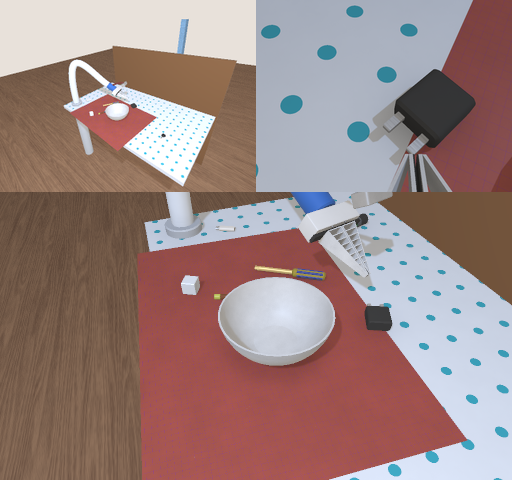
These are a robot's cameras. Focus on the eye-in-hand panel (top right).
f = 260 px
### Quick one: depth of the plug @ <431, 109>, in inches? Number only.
6.7

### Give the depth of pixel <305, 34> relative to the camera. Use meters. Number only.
0.225

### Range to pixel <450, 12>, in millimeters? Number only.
250

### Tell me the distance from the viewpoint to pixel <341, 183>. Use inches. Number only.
6.5

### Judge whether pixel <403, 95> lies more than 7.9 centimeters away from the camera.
yes

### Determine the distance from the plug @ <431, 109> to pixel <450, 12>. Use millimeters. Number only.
125

